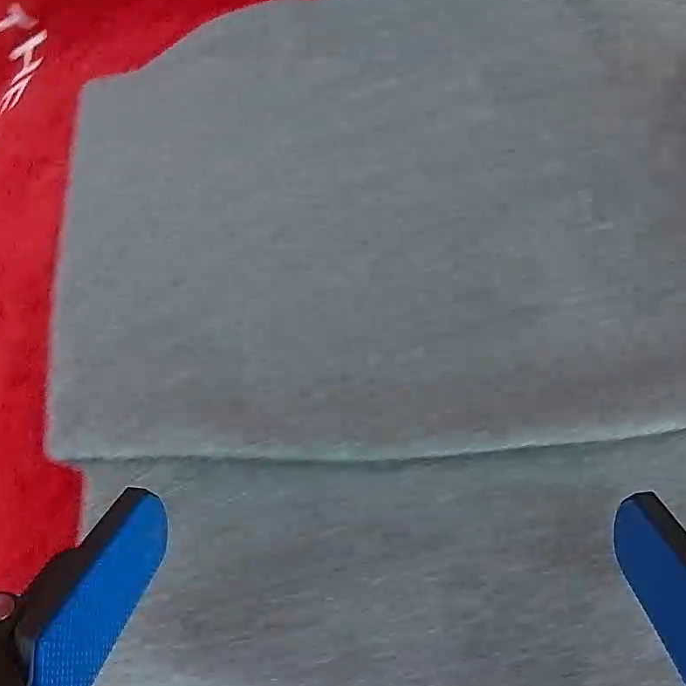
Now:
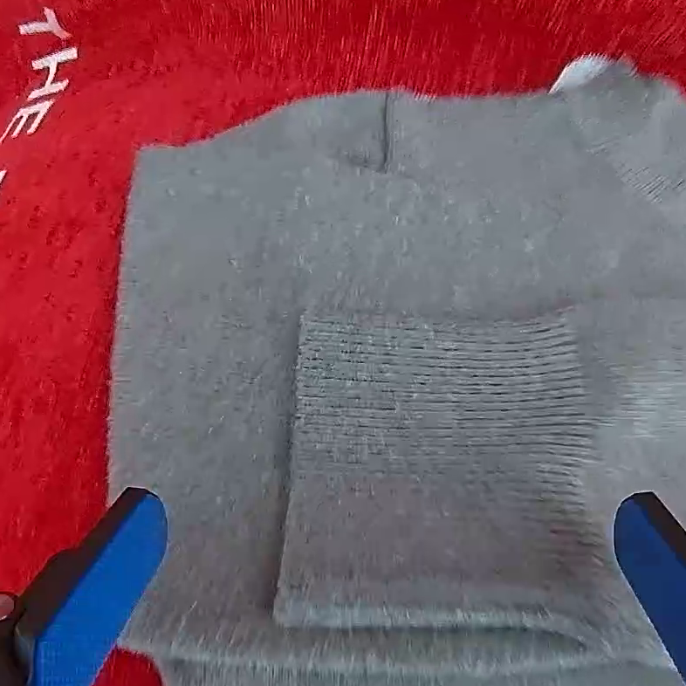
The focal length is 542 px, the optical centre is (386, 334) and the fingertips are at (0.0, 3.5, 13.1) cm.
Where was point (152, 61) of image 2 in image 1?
[104, 27]
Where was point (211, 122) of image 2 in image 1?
[148, 62]
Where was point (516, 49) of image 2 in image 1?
out of view
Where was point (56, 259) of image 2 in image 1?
[32, 211]
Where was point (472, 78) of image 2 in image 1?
out of view
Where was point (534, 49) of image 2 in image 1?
out of view
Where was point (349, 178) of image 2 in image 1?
[256, 86]
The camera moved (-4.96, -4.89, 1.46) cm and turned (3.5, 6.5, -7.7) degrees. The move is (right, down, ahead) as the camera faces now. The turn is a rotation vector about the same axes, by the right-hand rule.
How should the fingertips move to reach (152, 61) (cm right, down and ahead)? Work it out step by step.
Same point in image 1: (104, 27)
Lens distortion: too large to triangulate
Estimated depth ≈ 20.7 cm
Right of the camera ≈ -10.7 cm
Down from the camera ≈ -12.4 cm
Offset = (right, down, depth) - fingertips = (-10.7, -12.4, 20.7) - (0.0, 3.5, 13.1) = (-10.7, -15.9, 7.6) cm
Would closing now pinch that exact spot? no
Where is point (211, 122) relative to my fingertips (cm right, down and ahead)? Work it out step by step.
Same point in image 1: (148, 62)
Lens distortion: too large to triangulate
Estimated depth ≈ 19.5 cm
Right of the camera ≈ -6.9 cm
Down from the camera ≈ -8.4 cm
Offset = (right, down, depth) - fingertips = (-6.9, -8.4, 19.5) - (0.0, 3.5, 13.1) = (-6.9, -11.9, 6.4) cm
Would closing now pinch that exact spot? no
